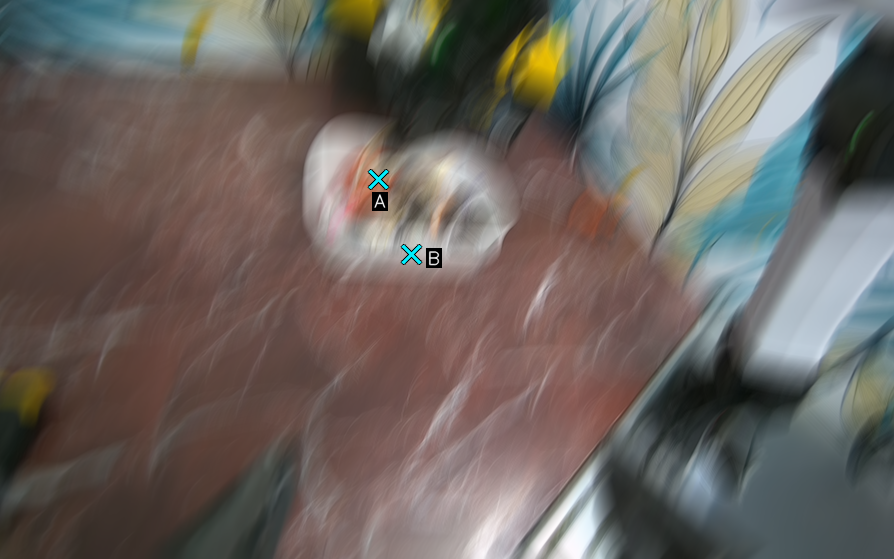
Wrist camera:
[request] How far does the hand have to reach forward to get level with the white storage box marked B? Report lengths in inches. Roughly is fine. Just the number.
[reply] 11
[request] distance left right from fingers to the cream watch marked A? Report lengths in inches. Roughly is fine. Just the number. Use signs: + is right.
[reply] -3
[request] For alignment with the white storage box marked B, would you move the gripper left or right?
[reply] left
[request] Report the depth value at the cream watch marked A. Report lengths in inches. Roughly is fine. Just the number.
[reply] 16
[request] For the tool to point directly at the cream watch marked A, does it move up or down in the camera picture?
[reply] up
